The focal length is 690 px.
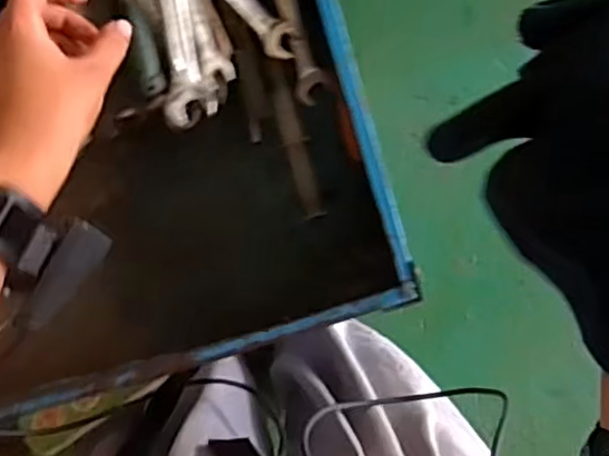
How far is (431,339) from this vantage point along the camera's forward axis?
1352 millimetres

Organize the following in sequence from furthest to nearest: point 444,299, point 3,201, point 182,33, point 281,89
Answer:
point 444,299 → point 281,89 → point 182,33 → point 3,201

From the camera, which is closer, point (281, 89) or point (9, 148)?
point (9, 148)

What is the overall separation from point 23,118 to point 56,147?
0.023 meters

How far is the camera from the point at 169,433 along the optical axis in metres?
0.565

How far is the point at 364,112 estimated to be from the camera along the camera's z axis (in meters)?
0.569

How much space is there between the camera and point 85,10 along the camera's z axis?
549 millimetres

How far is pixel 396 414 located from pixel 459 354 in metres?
0.731

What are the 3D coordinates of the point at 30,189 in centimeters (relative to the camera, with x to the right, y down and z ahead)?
(-14.8, -2.1, 38.9)

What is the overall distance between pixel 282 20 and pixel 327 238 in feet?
0.653

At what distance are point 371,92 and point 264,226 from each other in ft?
2.730

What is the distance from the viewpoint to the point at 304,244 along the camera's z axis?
2.145 ft

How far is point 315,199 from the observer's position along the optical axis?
2.029ft

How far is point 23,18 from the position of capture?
408mm

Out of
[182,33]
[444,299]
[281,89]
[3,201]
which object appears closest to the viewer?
[3,201]

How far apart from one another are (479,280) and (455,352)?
147 mm

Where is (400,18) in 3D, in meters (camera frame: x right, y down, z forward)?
(0.200, -0.435, 1.423)

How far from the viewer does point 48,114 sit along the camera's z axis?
1.312 feet

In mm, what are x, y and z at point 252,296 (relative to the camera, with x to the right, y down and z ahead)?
(-49, 65, 667)

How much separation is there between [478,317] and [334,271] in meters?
0.710

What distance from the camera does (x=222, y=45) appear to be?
57.0 centimetres

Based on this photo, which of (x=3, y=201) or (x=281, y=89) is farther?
(x=281, y=89)
